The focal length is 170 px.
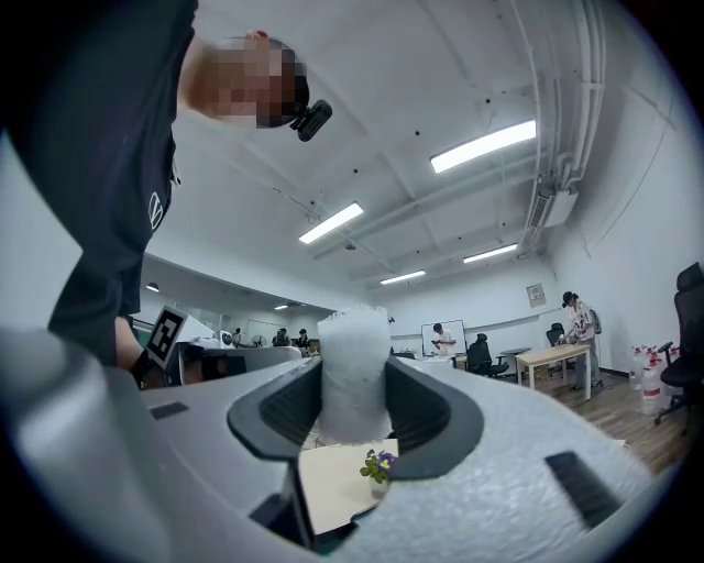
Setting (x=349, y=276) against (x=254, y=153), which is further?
(x=349, y=276)

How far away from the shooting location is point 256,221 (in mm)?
3382

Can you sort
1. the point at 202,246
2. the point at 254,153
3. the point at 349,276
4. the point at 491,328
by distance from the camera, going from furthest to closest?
1. the point at 349,276
2. the point at 491,328
3. the point at 202,246
4. the point at 254,153

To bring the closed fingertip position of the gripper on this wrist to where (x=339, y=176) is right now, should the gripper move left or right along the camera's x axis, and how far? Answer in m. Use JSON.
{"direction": "left", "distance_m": 0.223}

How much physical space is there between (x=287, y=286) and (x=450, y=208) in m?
3.893

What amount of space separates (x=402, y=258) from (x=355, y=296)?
1.916 m

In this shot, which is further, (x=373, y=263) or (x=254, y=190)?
(x=373, y=263)

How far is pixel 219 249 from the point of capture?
8.845ft

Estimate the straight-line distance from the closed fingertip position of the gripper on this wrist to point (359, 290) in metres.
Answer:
5.500

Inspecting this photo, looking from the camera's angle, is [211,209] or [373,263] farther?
[373,263]

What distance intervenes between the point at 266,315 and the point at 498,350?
753.9cm

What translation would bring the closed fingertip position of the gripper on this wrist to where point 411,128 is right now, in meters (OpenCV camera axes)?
(0.814, -2.105, 1.630)

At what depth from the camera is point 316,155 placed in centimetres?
218.9

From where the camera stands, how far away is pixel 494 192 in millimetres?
2335

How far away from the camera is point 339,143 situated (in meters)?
2.020

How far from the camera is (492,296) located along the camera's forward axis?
368.9 cm

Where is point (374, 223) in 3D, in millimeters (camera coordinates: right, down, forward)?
(447, -1121, 3321)

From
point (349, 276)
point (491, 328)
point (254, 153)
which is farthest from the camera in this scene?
point (349, 276)

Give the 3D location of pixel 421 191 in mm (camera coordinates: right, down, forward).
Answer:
(1262, -1576, 2711)

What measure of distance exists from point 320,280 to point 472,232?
13.351 ft

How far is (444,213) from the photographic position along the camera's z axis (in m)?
3.017

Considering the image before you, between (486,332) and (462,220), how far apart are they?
293.7cm

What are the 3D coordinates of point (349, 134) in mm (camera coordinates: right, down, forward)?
(-52, -2011, 1899)

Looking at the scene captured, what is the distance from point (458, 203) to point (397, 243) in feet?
5.639

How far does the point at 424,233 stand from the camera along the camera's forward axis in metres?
3.703

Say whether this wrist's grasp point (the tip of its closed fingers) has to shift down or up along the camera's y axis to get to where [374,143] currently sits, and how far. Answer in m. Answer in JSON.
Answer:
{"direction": "up", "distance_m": 1.997}

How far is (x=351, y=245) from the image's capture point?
9.770 ft
